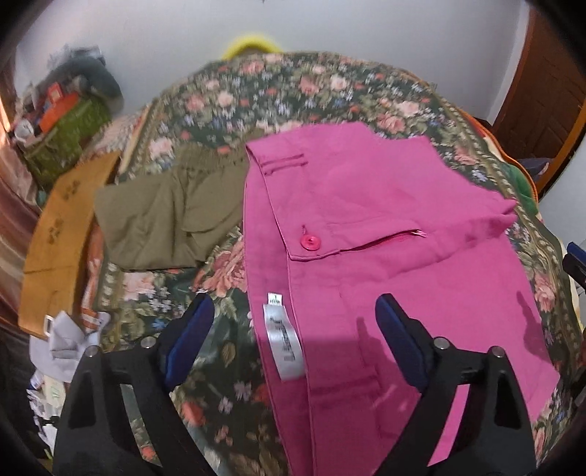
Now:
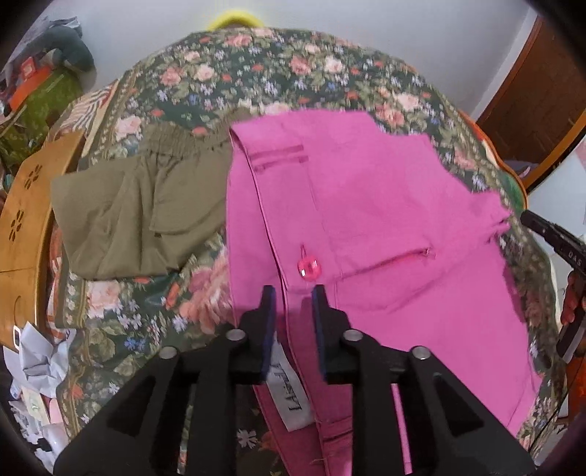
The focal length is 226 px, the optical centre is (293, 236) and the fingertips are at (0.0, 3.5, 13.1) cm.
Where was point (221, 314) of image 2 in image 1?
[233, 281]
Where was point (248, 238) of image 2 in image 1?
[260, 226]
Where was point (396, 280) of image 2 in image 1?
[390, 256]
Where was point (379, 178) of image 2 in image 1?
[374, 175]
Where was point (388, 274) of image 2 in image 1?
[381, 250]
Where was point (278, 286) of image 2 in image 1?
[283, 258]
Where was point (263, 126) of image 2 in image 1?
[271, 141]
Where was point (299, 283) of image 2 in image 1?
[300, 253]
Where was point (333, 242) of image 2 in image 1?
[331, 225]
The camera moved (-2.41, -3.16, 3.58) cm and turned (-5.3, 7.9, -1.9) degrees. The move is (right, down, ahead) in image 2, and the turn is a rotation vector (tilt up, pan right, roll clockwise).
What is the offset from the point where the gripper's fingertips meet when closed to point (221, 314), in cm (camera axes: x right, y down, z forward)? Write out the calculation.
Match in image 1: (233, 281)
Lens distortion: too large to triangulate
Estimated depth ~ 13.6 cm
Right of the camera ~ -4.7 cm
Down from the camera ~ 5.1 cm
Offset = (right, down, depth) - fingertips = (-4.7, 5.1, 13.6) - (0.0, 3.5, 13.1) = (-4.7, 1.6, 0.5) cm
Is that point where the fingertips would close? maybe
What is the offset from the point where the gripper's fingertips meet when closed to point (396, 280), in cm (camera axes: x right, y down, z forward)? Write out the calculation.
Match in image 1: (390, 256)
Lens distortion: small
Without the rotation = (390, 256) rotated by (5.3, -7.9, 1.9) degrees = (354, 237)
Disparity in y = 237 - 280 = -43 px
Pixels from centre = 237 - 236 = 1 px
Depth = (focal length * move down - pixels from centre * move ahead) / disparity = (226 * (-3.16) - 1 * 3.58) / (-43) = (-714.16 - 3.58) / (-43) = -717.74 / (-43) = 16.7 cm
Right of the camera ~ 8.3 cm
Down from the camera ~ 3.6 cm
Offset = (right, down, depth) - fingertips = (8.3, 3.6, 16.7) - (0.0, 3.5, 13.1) = (8.3, 0.1, 3.6) cm
Is that point where the fingertips would close? no
